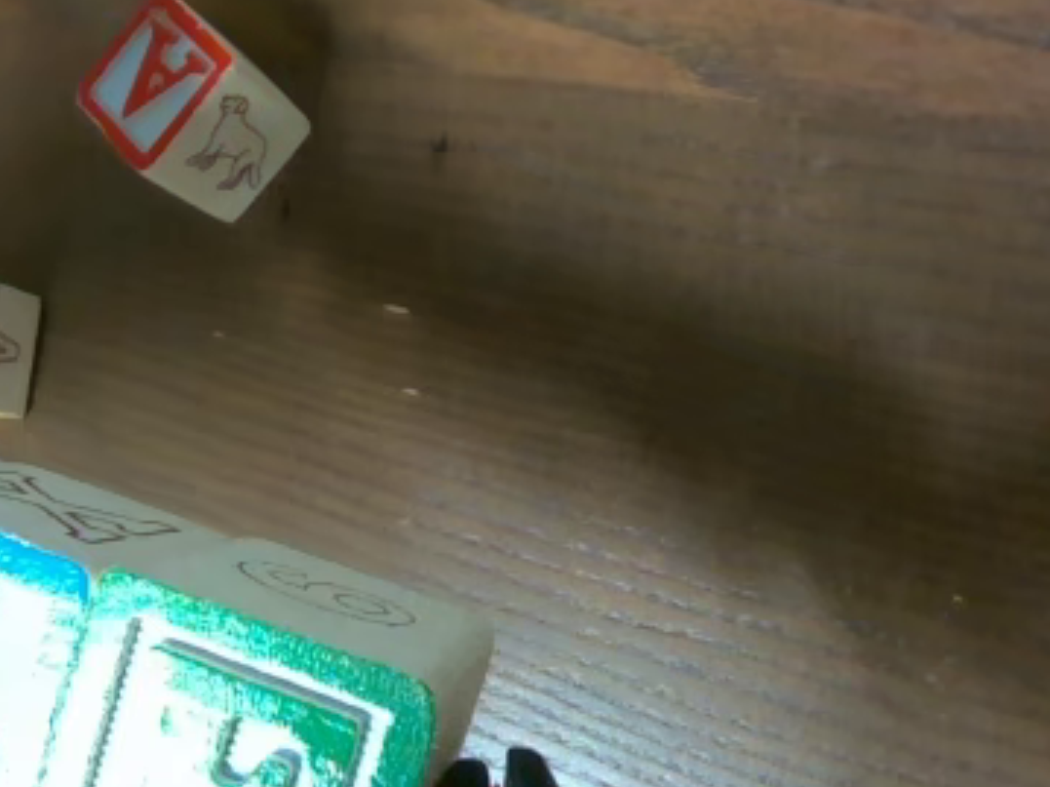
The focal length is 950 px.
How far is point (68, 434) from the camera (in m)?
0.224
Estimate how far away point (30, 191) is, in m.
0.237
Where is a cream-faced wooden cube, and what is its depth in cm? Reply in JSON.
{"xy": [200, 124], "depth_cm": 18.5}
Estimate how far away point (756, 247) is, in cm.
17.1
